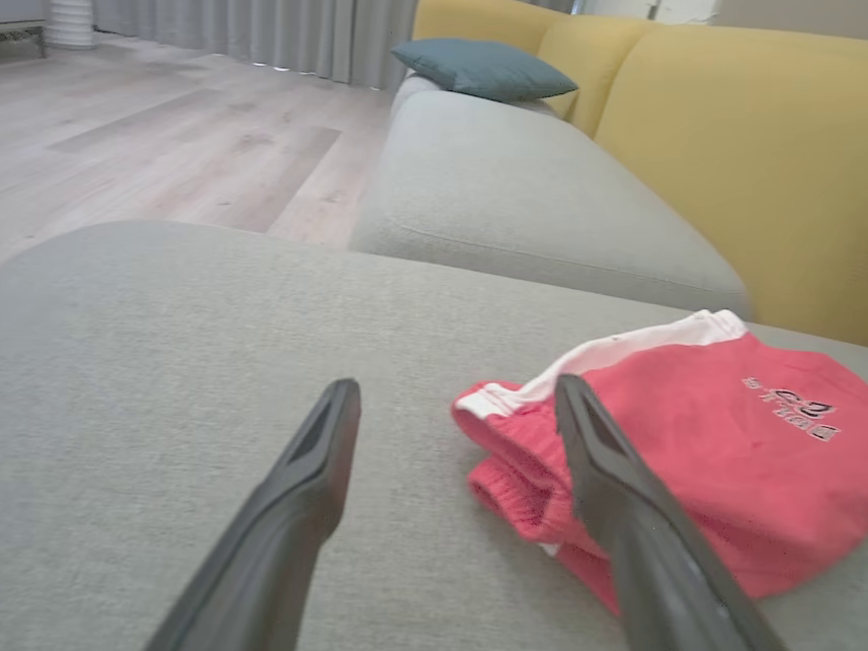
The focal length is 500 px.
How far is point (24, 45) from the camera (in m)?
2.391
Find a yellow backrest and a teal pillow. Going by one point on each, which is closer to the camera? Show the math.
Yellow backrest: at (818, 164), depth: about 66.1 cm
Teal pillow: at (479, 70), depth: about 151.1 cm
Compare the depths: 66.1 < 151.1
Closer: yellow backrest
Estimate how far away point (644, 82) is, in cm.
125.8
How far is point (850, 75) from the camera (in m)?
0.649
